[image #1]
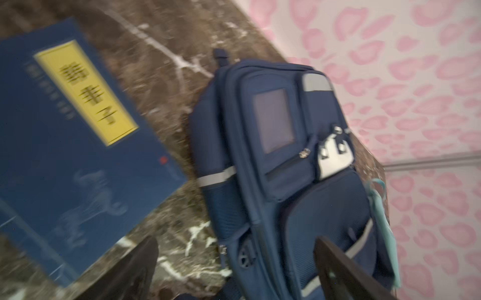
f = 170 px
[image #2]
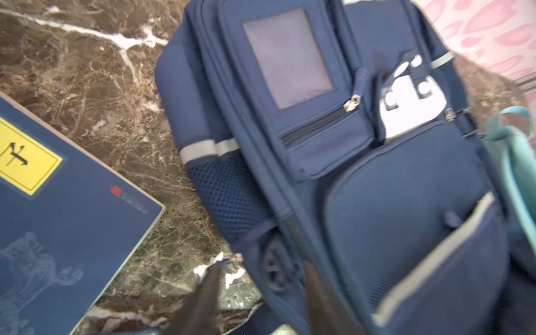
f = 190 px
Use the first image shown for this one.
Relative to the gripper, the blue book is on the left.
